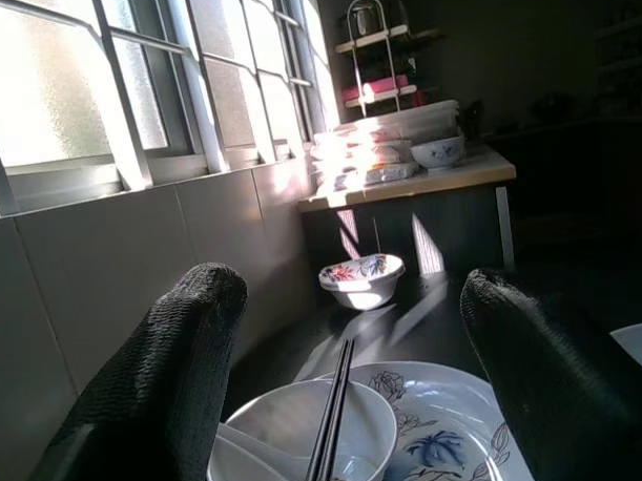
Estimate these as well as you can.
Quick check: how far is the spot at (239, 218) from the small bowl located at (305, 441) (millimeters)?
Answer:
Approximately 370 mm
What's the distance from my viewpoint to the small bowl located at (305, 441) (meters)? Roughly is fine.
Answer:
Approximately 0.33 m
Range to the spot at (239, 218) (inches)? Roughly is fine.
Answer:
Approximately 25 in
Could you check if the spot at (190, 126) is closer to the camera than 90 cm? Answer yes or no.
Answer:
Yes
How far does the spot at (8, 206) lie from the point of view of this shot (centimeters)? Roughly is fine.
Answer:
Approximately 36 cm
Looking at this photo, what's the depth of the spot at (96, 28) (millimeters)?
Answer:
Approximately 487 mm
